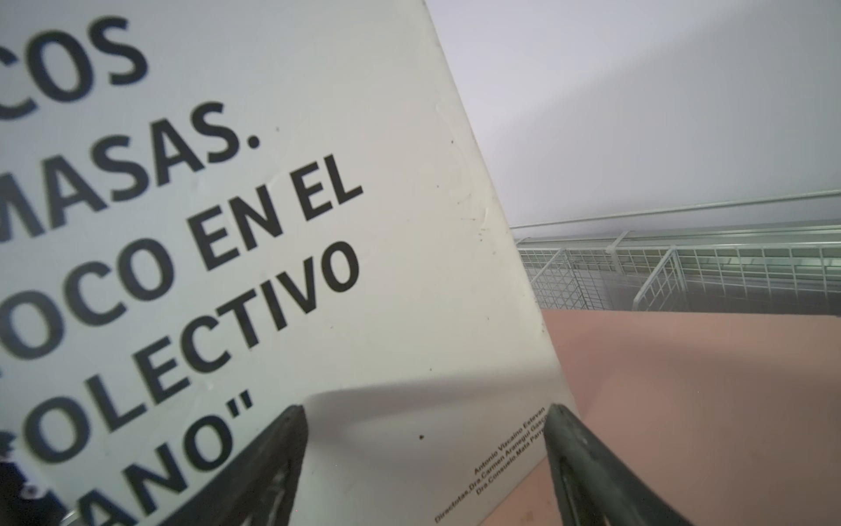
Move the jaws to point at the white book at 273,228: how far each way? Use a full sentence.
For a straight-on approach to the white book at 273,228, shift the end effector 4.8 centimeters to the left and 5.1 centimeters up.
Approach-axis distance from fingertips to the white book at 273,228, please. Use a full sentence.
In the pointing direction, the distance still to close between the jaws and the white book at 273,228 is 2.9 centimeters.
